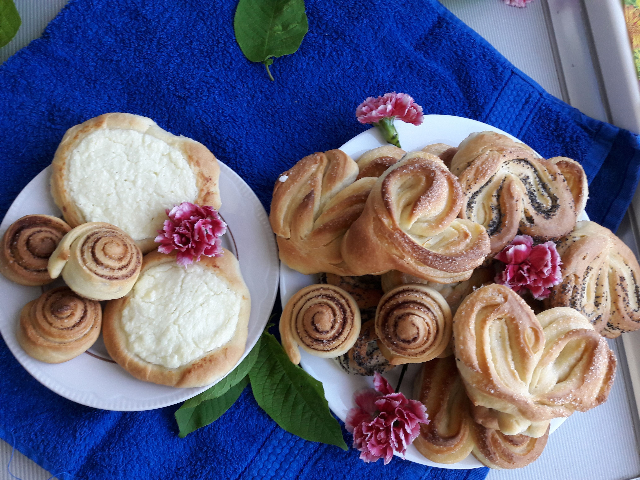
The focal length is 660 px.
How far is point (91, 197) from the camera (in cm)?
44.0
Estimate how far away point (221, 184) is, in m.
0.472
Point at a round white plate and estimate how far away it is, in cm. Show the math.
Location: (297, 281)
Edges: (343, 420), (425, 115)
Apparent size = sqrt((425 - 343)^2 + (420 - 115)^2) = 316 px
True size ≈ 22.7 cm
Distance = focal length * true size / apparent size = 660 * 22.7 / 316 = 47.4 cm
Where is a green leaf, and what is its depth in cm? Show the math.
Location: (292, 396)
Edges: (258, 354), (343, 448)
Apparent size = sqrt((343 - 258)^2 + (448 - 354)^2) = 127 px
True size ≈ 9.2 cm
Distance = focal length * true size / apparent size = 660 * 9.2 / 127 = 47.8 cm
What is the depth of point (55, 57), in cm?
48.9
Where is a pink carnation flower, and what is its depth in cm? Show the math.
Location: (384, 422)
Edges: (367, 462), (396, 393)
Apparent size = sqrt((396 - 367)^2 + (462 - 393)^2) = 75 px
True size ≈ 5.1 cm
Distance = focal length * true size / apparent size = 660 * 5.1 / 75 = 44.9 cm
